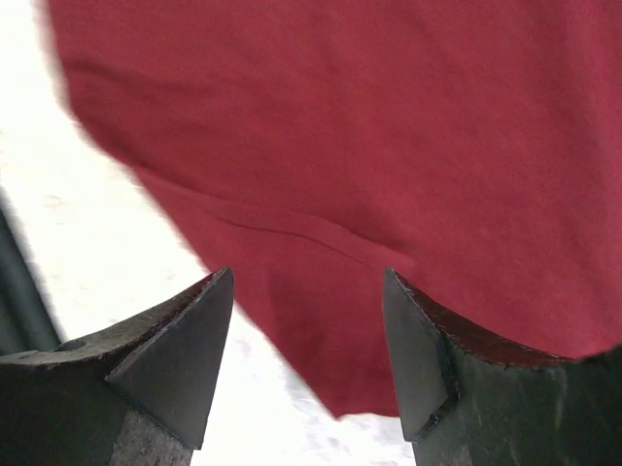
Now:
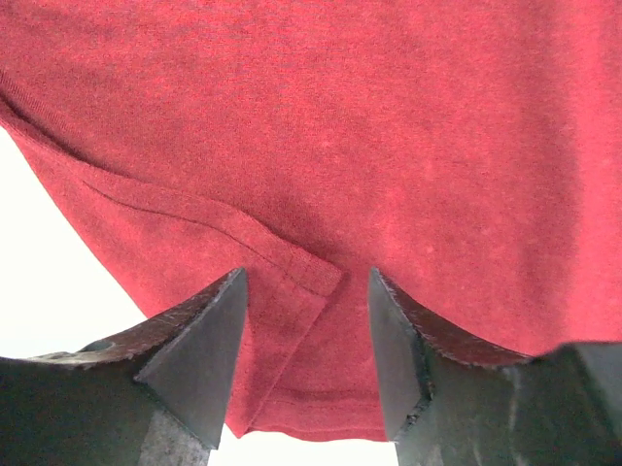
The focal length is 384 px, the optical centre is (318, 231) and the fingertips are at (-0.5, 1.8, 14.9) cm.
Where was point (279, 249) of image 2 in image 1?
[364, 249]
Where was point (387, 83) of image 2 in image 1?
[435, 101]
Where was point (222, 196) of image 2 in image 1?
[309, 209]
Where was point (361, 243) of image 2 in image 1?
[430, 236]
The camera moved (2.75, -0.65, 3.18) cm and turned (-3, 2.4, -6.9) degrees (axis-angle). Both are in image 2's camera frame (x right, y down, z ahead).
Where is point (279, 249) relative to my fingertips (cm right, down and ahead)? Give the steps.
In image 1: (364, 249)
Lens distortion: small
Without the rotation = (364, 249) rotated by (3, -2.4, 6.9) degrees = (346, 233)
Disparity in x = 346 − 279 = 67 px
Pixels from centre = 346 − 318 = 28 px
Depth = (focal length × move right − pixels from centre × move ahead) ÷ disparity = (384 × 2.75 − 28 × 3.18) ÷ 67 = (1056 − 89.04) ÷ 67 = 966.96 ÷ 67 = 14.4 cm
Right of the camera = (x − centre x) × depth ÷ focal length = (279 − 318) × 14.4 ÷ 384 = -1.5 cm
Down from the camera = (y − centre y) × depth ÷ focal length = (249 − 231) × 14.4 ÷ 384 = 0.7 cm
Offset = (right, down, depth) − fingertips = (-1.5, 0.7, 14.4) − (-0.5, 1.8, 14.9) = (-1.0, -1.1, -0.5) cm
Is that point where the fingertips would close? maybe
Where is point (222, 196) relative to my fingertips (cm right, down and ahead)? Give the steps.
In image 1: (309, 209)
Lens distortion: small
Without the rotation = (309, 209) rotated by (3, -2.4, 6.9) degrees = (297, 187)
Disparity in x = 297 − 222 = 75 px
Pixels from centre = 297 − 318 = -21 px
Depth = (focal length × move right − pixels from centre × move ahead) ÷ disparity = (384 × 2.75 − (-21) × 3.18) ÷ 75 = (1056 − (-66.78)) ÷ 75 = 1122.78 ÷ 75 = 15.0 cm
Right of the camera = (x − centre x) × depth ÷ focal length = (222 − 318) × 15.0 ÷ 384 = -3.8 cm
Down from the camera = (y − centre y) × depth ÷ focal length = (196 − 231) × 15.0 ÷ 384 = -1.4 cm
Offset = (right, down, depth) − fingertips = (-3.8, -1.4, 15.0) − (-0.5, 1.8, 14.9) = (-3.3, -3.2, 0.1) cm
Is that point where the fingertips would close? no
